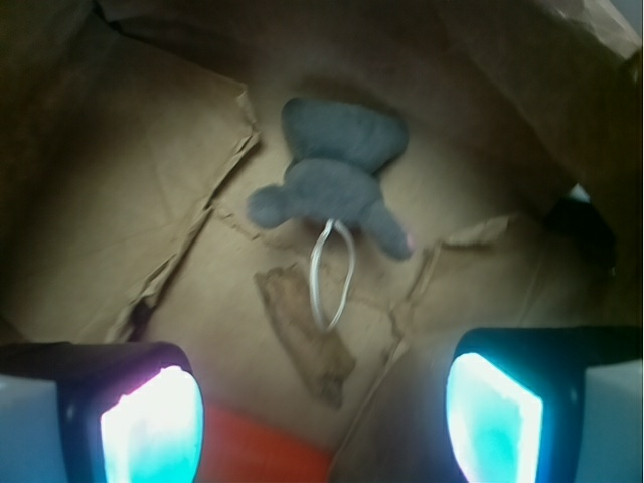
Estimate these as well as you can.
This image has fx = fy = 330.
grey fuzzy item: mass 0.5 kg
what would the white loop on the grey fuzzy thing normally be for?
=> hanging or attaching it
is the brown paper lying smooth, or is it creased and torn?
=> creased and torn
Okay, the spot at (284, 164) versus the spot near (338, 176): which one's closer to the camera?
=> the spot near (338, 176)
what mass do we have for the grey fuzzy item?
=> 0.5 kg
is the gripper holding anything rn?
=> no, nothing
